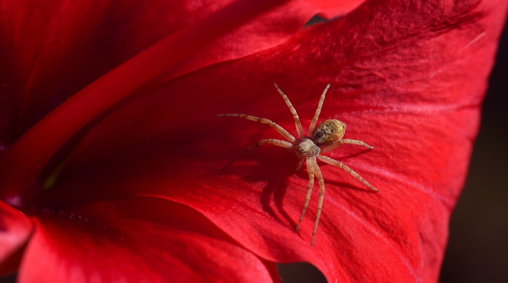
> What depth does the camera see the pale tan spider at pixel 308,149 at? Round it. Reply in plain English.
Depth: 3 in.
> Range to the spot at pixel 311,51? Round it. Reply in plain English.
3 in from the camera.
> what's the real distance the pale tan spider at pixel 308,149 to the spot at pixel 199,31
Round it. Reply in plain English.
It comes to 1 in.
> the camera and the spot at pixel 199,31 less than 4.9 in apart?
Yep
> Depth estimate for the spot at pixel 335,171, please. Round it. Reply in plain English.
Approximately 3 in.
